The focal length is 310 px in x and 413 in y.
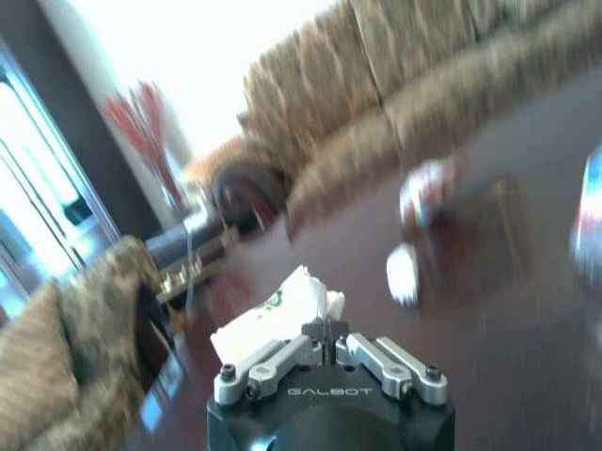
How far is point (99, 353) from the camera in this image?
1.01 meters

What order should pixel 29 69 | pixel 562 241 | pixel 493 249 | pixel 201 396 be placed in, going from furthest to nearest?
pixel 29 69 → pixel 201 396 → pixel 493 249 → pixel 562 241

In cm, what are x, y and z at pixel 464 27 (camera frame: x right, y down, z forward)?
(81.5, -77.4, 154.7)

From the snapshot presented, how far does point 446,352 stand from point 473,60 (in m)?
1.24

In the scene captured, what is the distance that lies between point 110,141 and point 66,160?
1.172ft

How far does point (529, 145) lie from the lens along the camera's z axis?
1.669 feet

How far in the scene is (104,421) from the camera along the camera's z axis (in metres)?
0.83

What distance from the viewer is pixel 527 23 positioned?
1.24 m

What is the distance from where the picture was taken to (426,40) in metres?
1.60

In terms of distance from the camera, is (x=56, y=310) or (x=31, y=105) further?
(x=31, y=105)

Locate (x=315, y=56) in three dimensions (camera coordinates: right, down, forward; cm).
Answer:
(6.7, -75.0, 175.9)

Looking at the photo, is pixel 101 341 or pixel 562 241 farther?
pixel 101 341

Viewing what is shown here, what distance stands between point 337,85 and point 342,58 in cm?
11.5

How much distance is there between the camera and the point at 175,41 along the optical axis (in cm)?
210.0

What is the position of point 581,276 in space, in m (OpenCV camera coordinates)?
(0.267, 0.033, 0.292)

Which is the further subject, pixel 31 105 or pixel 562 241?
pixel 31 105

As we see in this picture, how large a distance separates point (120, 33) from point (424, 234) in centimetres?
244.4

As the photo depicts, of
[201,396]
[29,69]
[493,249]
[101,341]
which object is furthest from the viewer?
[29,69]

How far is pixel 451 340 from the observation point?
12.53 inches

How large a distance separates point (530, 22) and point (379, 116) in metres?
0.64

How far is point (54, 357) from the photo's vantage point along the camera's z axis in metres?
0.95

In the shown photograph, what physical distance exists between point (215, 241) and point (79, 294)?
0.62 m

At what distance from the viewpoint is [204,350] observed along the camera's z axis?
0.60 m
